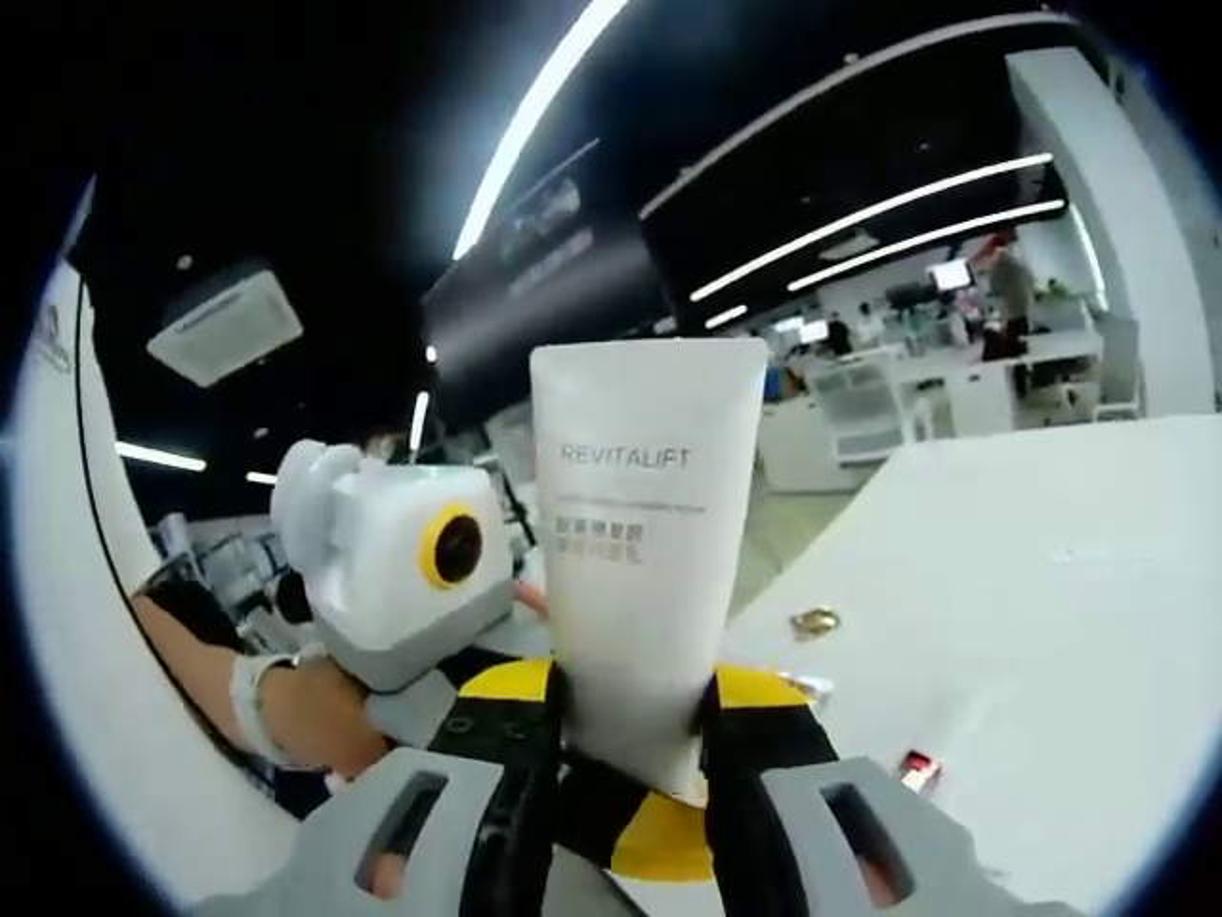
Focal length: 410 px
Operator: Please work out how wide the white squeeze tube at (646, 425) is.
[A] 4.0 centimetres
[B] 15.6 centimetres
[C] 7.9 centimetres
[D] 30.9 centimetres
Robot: [A] 4.0 centimetres
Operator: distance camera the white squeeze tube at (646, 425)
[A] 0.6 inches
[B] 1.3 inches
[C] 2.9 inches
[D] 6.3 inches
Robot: [C] 2.9 inches
